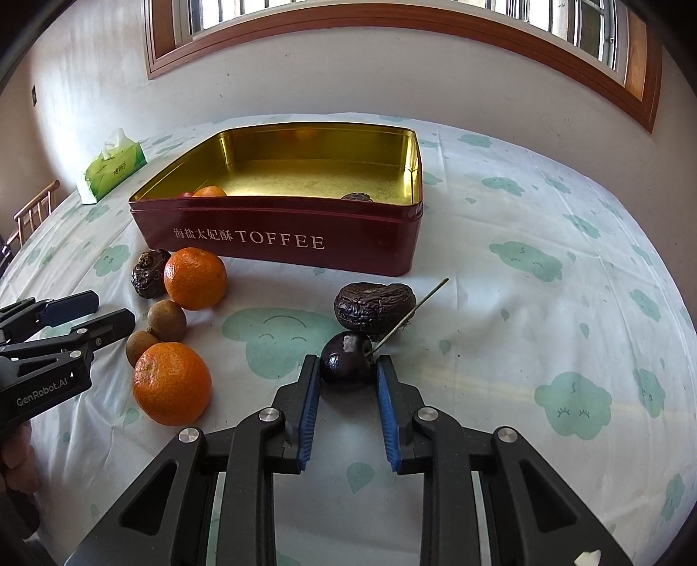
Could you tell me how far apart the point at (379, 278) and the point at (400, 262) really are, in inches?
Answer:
0.7 inches
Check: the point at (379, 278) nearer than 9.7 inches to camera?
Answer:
yes
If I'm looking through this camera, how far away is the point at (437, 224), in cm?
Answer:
20.8 centimetres
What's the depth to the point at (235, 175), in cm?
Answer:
27.6 centimetres
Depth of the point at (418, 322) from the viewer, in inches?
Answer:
5.8 inches
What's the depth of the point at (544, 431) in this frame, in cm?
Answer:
10.0 centimetres
